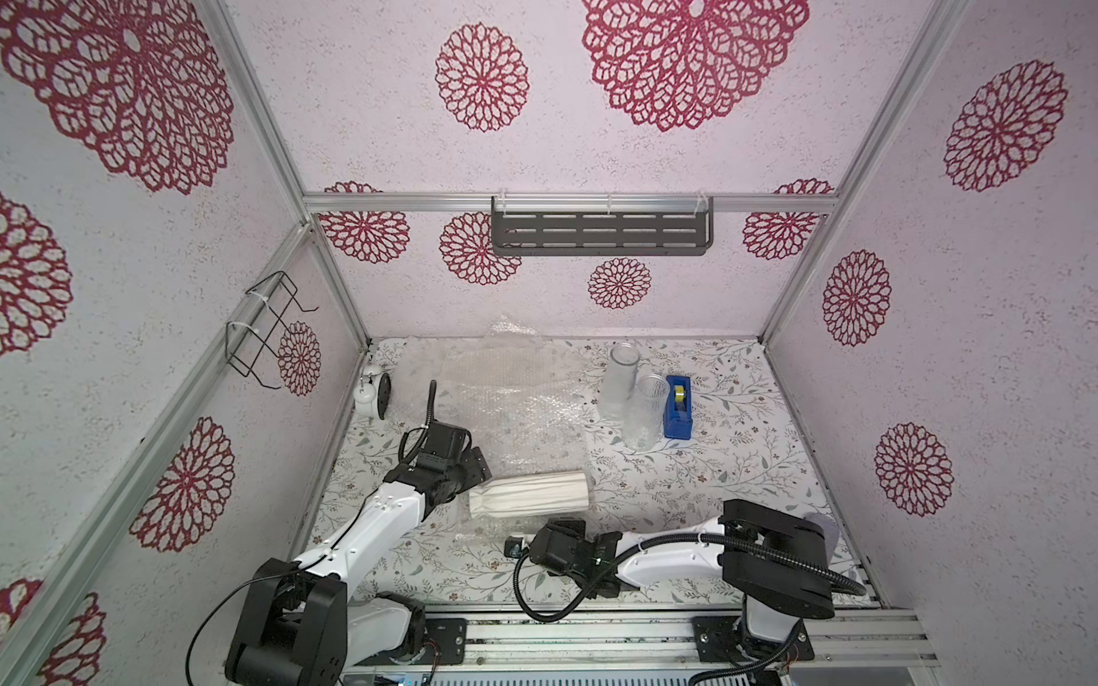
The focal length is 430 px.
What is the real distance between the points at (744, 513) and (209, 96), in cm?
102.7
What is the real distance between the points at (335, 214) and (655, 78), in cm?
73.6
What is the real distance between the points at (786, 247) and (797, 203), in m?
0.136
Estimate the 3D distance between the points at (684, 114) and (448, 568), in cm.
100.4
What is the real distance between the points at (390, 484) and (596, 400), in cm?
62.1
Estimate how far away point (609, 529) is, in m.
0.888
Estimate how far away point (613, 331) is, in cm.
127.3
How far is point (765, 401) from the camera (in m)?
1.106
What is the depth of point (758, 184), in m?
0.936
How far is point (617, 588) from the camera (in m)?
0.613
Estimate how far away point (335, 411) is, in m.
1.136
